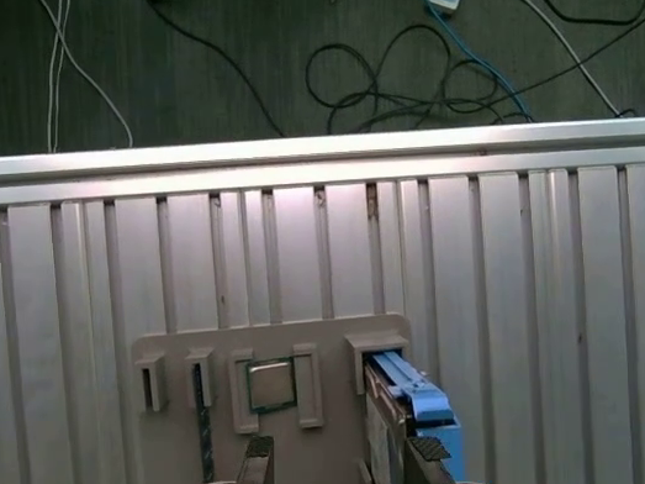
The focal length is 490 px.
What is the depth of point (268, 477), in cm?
13.1
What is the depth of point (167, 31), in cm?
118.9
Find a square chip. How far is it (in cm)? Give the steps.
Location: (271, 385)
Edge pixels: (268, 363), (274, 411)
Apparent size = √((274 - 268)² + (411 - 363)²) = 48 px
Physical size ≈ 3.6 cm
Distance from the camera = focal length × physical size / apparent size = 490 × 3.6 / 48 = 36.8 cm
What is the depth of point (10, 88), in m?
1.184
